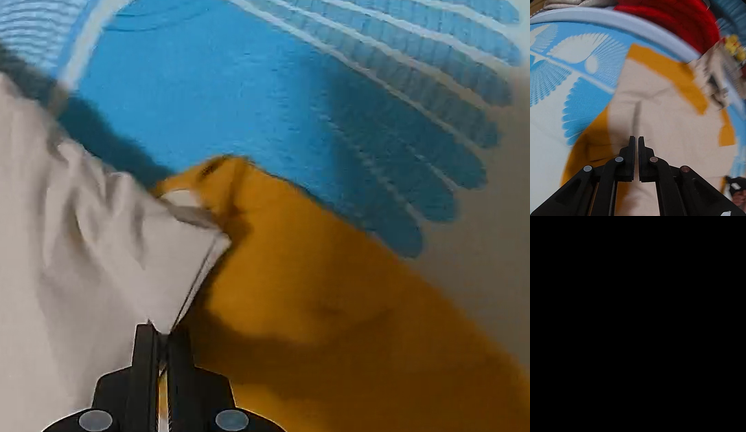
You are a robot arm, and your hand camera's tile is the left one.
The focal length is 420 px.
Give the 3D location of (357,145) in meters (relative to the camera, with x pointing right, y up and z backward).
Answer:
(0.029, 0.021, -0.128)

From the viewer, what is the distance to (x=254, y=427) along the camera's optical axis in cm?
7.7

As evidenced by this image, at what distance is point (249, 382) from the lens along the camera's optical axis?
0.120 m

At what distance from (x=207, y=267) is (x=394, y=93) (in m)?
0.079

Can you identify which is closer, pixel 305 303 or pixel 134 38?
pixel 305 303

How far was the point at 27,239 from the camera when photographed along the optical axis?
0.415ft

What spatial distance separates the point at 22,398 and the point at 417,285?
15.4 centimetres

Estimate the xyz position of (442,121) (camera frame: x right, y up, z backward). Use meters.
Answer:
(0.056, 0.028, -0.122)

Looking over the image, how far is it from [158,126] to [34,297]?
7.4cm

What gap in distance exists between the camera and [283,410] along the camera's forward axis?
0.118m

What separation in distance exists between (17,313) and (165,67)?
0.107 meters

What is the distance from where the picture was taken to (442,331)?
112 millimetres

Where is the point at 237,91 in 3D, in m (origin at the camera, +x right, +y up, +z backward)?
(-0.008, 0.042, -0.139)

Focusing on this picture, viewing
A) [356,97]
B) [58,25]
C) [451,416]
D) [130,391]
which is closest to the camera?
[130,391]

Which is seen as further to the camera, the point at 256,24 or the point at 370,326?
the point at 256,24

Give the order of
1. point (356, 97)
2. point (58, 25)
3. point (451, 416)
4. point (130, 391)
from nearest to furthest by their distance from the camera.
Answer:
1. point (130, 391)
2. point (451, 416)
3. point (356, 97)
4. point (58, 25)

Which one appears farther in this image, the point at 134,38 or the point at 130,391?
the point at 134,38

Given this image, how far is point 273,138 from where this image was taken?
5.31 inches

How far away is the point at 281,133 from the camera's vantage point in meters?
0.134

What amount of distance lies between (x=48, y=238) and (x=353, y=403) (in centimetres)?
10.8

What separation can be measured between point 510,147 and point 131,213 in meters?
0.119

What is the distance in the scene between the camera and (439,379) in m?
0.110

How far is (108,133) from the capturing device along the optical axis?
15.1 cm
